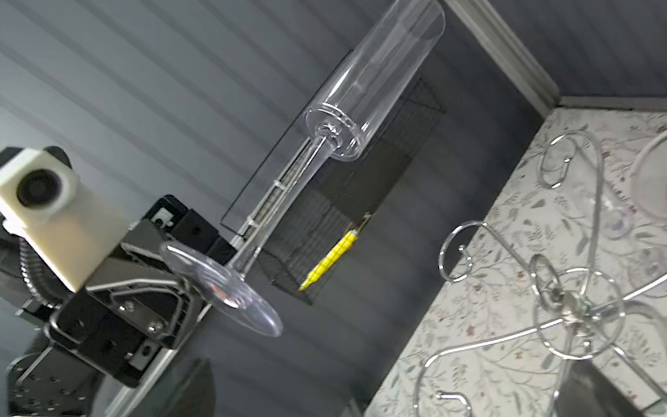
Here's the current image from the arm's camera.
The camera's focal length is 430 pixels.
Query: distance camera the surface at (586, 49)
(Unit: cm) Just the number.
Result: 70.7
Query: Tell me the distance between the surface at (270, 175) and the surface at (498, 363). (Unit: cm) Just the number.
Result: 47.5
Query: Which is the far one, the surface at (280, 1) or the surface at (432, 301)?
Result: surface at (432, 301)
